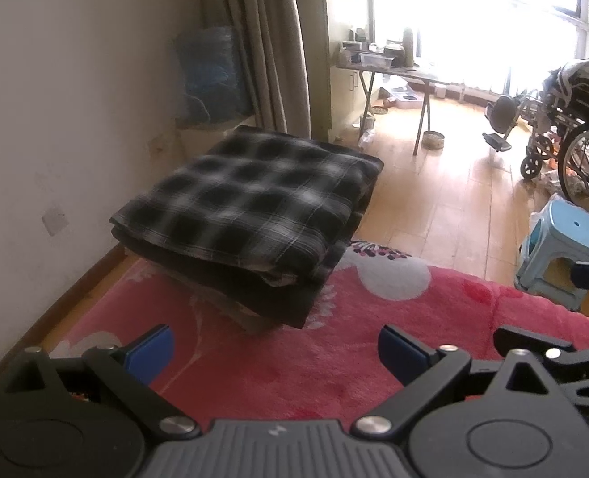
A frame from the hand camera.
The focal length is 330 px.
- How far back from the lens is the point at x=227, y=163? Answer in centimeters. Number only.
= 40.7
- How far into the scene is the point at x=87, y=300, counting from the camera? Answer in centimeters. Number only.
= 109.7
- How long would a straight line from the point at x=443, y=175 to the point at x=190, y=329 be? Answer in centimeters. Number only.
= 156.1
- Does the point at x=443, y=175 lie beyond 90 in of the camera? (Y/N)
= N
